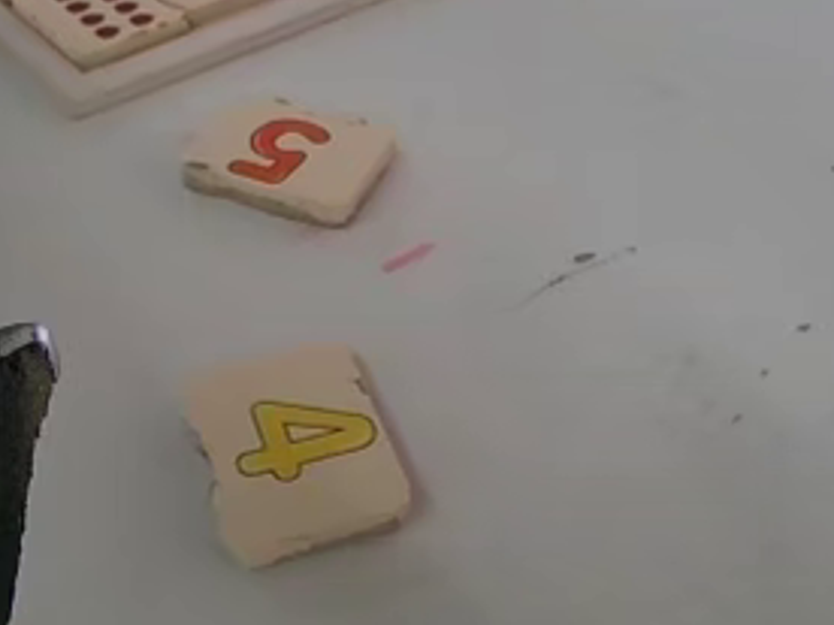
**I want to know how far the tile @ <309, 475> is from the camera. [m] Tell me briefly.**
The camera sees the tile @ <309, 475> at a depth of 0.17 m.

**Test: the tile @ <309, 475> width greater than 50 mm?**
No

